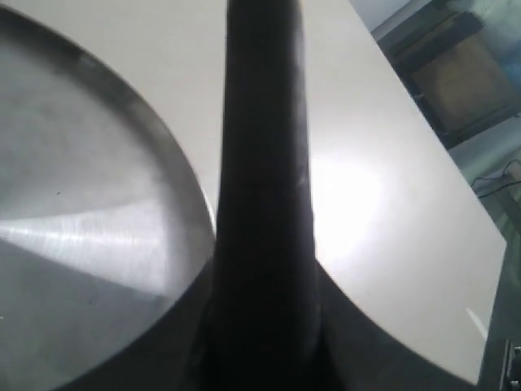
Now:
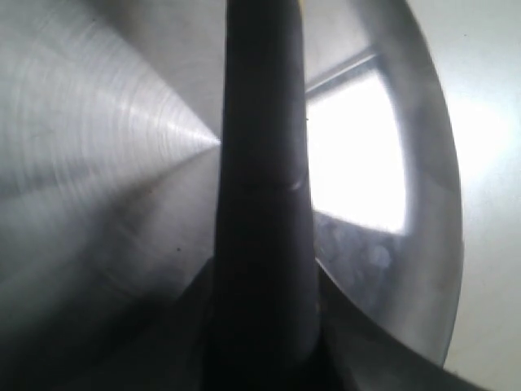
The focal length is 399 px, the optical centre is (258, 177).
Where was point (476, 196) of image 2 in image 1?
hidden
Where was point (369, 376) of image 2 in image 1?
on the gripper
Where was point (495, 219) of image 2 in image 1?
hidden
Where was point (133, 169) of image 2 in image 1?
out of view
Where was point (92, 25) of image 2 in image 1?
out of view
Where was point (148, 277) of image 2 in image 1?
out of view
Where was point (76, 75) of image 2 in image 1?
out of view
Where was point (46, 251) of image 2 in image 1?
out of view
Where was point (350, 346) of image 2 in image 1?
on the gripper
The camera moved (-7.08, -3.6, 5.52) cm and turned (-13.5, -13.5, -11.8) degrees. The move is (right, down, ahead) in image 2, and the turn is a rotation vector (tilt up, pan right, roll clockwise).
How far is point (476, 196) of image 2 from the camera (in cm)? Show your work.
Same point in image 1: hidden, so can't triangulate
Depth by eye: about 24.9 cm
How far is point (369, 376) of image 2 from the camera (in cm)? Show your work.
Same point in image 1: it moves with the camera, so can't triangulate
Depth by eye: about 6.1 cm
